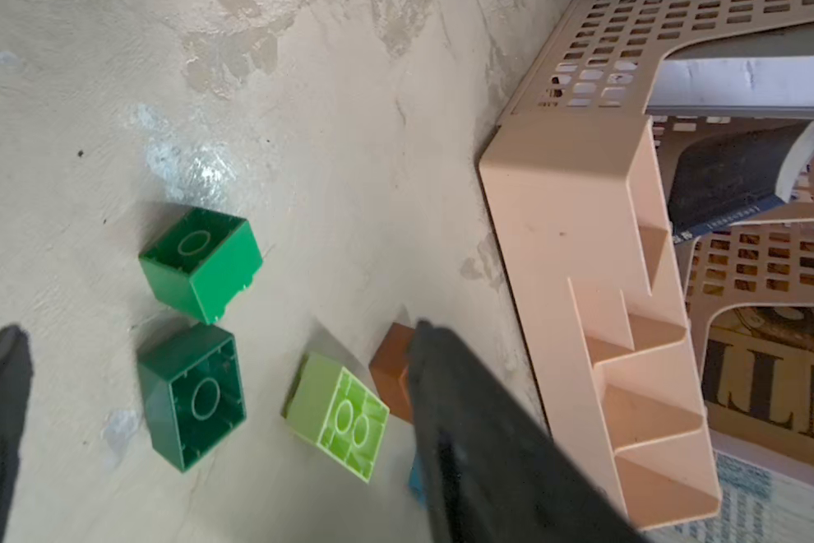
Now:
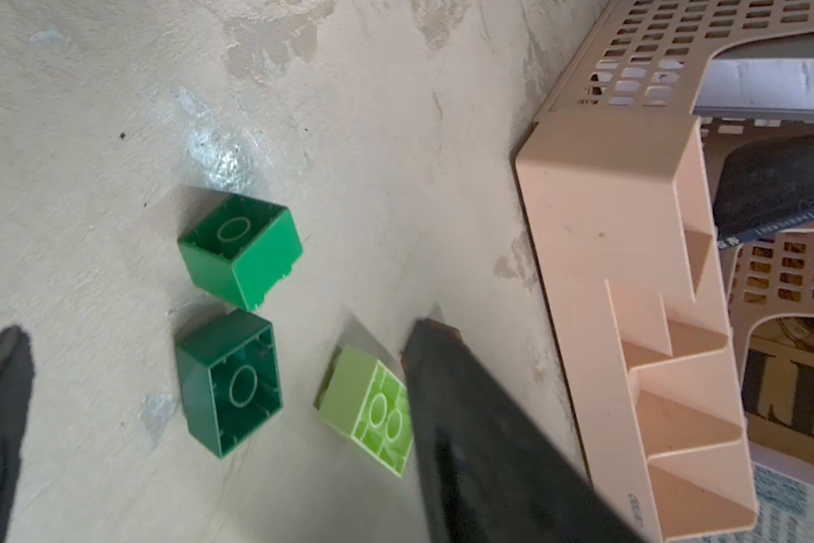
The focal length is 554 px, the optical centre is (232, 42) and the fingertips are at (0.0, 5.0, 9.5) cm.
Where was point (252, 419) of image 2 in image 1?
[215, 431]
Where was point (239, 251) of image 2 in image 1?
[198, 264]
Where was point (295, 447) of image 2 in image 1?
[263, 457]
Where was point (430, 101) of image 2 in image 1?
[393, 108]
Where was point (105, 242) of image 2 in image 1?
[64, 260]
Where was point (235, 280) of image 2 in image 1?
[194, 294]
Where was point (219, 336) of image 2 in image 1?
[181, 349]
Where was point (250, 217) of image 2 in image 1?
[210, 230]
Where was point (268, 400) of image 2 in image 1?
[231, 411]
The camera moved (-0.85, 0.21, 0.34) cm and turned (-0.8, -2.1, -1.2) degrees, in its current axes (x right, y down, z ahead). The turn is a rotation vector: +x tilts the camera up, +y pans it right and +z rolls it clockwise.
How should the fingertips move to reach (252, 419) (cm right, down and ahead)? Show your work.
Same point in image 1: (215, 431)
Lens distortion: small
Corrected for the turn = (215, 431) rotated by (0.8, 2.1, 1.2) degrees = (227, 419)
Parallax in x = 227 - 252 = -25 px
Pixels from centre = 227 - 232 = -5 px
Depth = (focal length · move right - pixels from centre · move ahead) / parallax = (554 · (-0.85) - (-5) · 0.34) / (-25) = (-470.9 - (-1.7)) / (-25) = -469.2 / (-25) = 18.8 cm
Right of the camera ≈ 0.7 cm
Down from the camera ≈ 12.0 cm
From the fingertips = (right, down, depth) - fingertips = (0.7, 12.0, 18.8) - (0.0, 5.0, 9.5) = (0.7, 7.0, 9.3) cm
Between the fingers? no
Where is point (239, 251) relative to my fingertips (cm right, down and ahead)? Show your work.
Same point in image 1: (198, 264)
Lens distortion: small
Corrected for the turn = (198, 264) rotated by (0.8, 2.1, 1.2) degrees = (214, 254)
Parallax in x = 214 - 239 = -25 px
Pixels from centre = 214 - 232 = -18 px
Depth = (focal length · move right - pixels from centre · move ahead) / parallax = (554 · (-0.85) - (-18) · 0.34) / (-25) = (-470.9 - (-6.12)) / (-25) = -464.78 / (-25) = 18.6 cm
Right of the camera ≈ 0.3 cm
Down from the camera ≈ 6.6 cm
From the fingertips = (right, down, depth) - fingertips = (0.3, 6.6, 18.6) - (0.0, 5.0, 9.5) = (0.3, 1.6, 9.1) cm
Between the fingers? no
